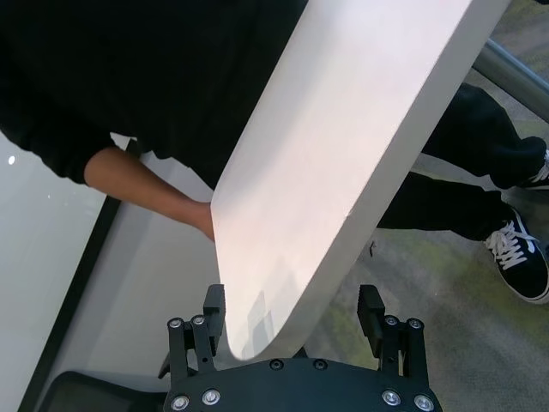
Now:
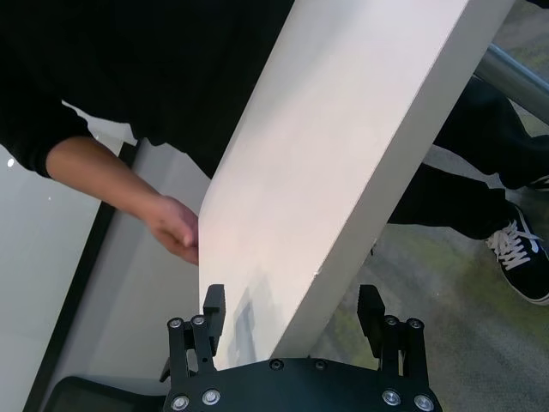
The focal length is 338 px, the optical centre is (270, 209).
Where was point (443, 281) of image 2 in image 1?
[442, 282]
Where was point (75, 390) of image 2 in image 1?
[74, 385]
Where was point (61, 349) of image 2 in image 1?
[61, 344]
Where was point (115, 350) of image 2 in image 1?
[114, 346]
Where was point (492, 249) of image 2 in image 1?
[490, 249]
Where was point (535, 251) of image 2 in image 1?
[532, 251]
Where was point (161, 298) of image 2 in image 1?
[162, 294]
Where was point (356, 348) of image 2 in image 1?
[354, 348]
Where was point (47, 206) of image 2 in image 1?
[52, 200]
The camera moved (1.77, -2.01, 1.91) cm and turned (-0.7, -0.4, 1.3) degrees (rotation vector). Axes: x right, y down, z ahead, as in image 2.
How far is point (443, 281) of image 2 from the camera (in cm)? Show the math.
Match in image 1: (442, 282)
Lens distortion: small
Corrected for the turn = (442, 282) rotated by (0.7, 0.4, -1.3) degrees = (446, 274)
Disparity in y = 274 - 281 = -7 px, too small to triangulate
Depth by eye ~ 100.7 cm
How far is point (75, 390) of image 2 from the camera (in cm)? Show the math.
Match in image 1: (74, 385)
Lens distortion: small
Corrected for the turn = (74, 385) rotated by (0.7, 0.4, -1.3) degrees = (82, 383)
Disparity in x = 82 - 75 = 7 px, too small to triangulate
Depth by eye ~ 138.4 cm
